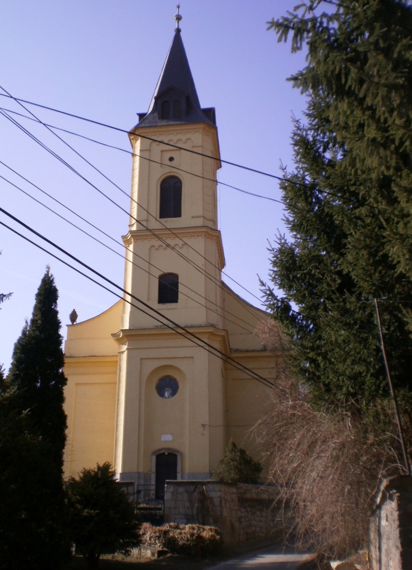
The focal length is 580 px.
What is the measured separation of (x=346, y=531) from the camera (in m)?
8.73

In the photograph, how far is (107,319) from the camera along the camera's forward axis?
1139 inches

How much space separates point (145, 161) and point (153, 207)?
2819 mm

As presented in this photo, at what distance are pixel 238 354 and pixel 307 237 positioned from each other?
54.0 ft

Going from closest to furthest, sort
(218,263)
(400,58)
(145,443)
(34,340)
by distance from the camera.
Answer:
(400,58), (34,340), (145,443), (218,263)

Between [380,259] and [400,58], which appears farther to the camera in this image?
[380,259]

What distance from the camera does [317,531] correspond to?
29.6 ft

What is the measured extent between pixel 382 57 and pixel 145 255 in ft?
64.5

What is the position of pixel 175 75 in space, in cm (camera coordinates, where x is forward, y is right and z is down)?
(3234, -172, -1165)

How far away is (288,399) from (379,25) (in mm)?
6598

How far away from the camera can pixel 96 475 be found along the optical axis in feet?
42.8

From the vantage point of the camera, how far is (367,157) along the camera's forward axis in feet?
27.2

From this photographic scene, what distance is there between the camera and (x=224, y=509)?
54.6ft

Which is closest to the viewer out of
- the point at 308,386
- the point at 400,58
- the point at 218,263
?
the point at 400,58

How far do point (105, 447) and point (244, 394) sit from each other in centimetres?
673

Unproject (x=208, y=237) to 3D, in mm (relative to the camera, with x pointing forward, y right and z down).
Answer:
(26906, 116, -2181)

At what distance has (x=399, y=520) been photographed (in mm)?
7699

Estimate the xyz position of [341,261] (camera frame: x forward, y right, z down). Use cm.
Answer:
(1027, 240, -42)

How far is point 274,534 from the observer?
63.6 feet

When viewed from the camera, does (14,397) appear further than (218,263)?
No

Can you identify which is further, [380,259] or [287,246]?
[287,246]

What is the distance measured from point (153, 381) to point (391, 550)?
683 inches

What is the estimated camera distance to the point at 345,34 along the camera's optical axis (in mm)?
8484
